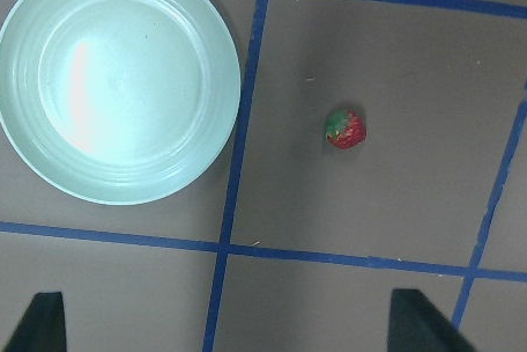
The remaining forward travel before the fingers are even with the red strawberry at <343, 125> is 29.3 cm.
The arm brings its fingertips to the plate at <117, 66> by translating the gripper 7.5 cm to the left, 6.3 cm up and 30.1 cm forward.
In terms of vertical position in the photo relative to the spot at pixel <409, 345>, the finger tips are further up.
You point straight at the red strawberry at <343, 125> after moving 10.9 cm to the right and 1.6 cm up.
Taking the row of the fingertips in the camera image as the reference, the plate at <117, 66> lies above it.
